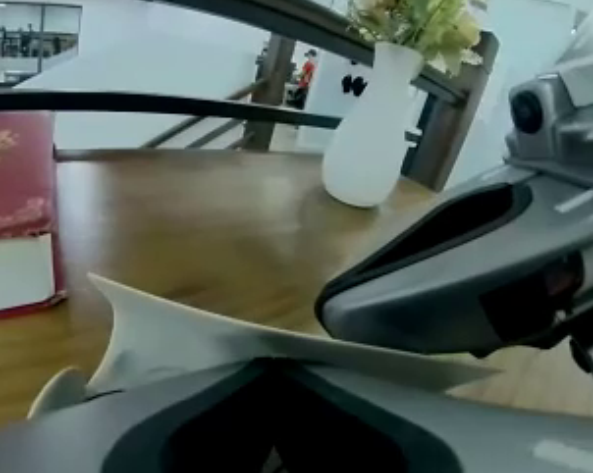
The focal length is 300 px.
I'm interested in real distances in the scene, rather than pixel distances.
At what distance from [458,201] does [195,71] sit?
7.186 feet

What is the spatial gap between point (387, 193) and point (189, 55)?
1990mm

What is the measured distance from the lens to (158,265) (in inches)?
7.30

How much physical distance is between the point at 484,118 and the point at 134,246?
3326 millimetres

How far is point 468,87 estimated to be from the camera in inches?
41.21

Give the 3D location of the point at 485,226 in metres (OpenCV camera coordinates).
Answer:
(0.061, -0.003, 0.089)

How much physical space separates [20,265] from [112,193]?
15.3cm

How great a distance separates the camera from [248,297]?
0.618 feet

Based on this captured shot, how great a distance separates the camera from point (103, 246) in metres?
0.183

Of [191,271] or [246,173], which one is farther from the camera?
[246,173]

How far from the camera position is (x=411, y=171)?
3.626 ft

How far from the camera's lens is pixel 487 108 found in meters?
2.548

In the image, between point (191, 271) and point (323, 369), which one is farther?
point (191, 271)

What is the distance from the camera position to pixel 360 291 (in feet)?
0.329

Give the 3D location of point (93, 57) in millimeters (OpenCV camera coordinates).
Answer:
(-1250, -1121, 1409)

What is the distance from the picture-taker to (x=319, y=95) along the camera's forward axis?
370.1cm

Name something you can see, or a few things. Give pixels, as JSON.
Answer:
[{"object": "case", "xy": [207, 326]}]

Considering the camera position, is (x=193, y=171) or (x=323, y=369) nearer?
(x=323, y=369)
